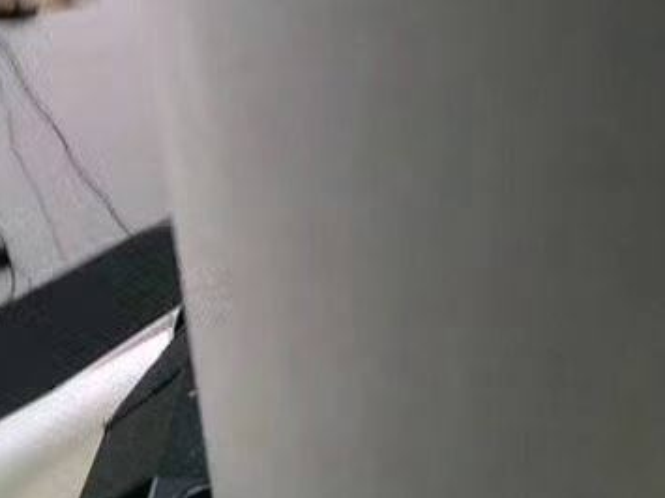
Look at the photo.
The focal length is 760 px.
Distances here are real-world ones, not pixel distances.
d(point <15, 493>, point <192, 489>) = 13.3 in.
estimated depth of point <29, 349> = 22.8 in.
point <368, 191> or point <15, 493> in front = Point <368, 191>.
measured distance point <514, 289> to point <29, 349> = 23.1 in.
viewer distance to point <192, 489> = 2.7 in.
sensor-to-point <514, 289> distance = 1.9 in.
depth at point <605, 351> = 1.9 in.
